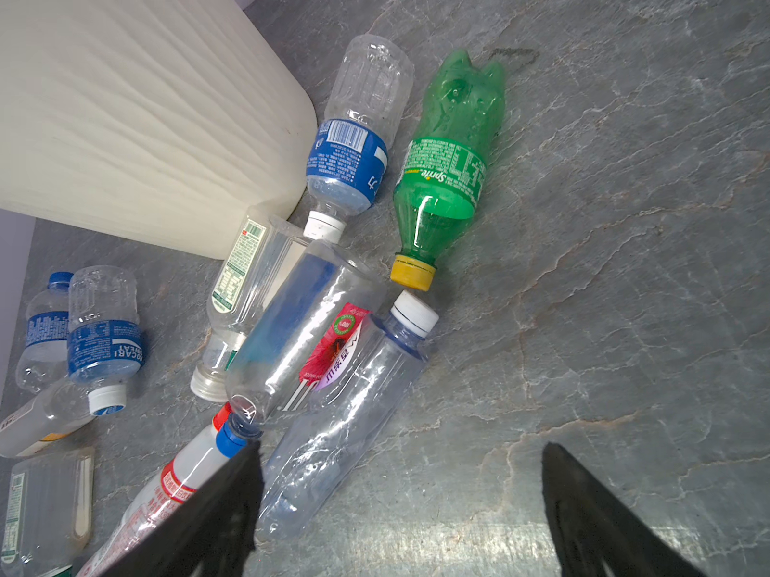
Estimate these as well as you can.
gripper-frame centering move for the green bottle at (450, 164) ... Right by 3 centimeters and up by 5 centimeters.
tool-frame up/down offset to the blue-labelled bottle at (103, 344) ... Down by 13 centimeters.
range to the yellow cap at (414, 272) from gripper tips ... 14 centimeters.
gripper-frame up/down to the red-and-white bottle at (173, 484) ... Down by 18 centimeters.
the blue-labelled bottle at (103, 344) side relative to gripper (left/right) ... Left.
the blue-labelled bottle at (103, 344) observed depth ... 35 centimeters.
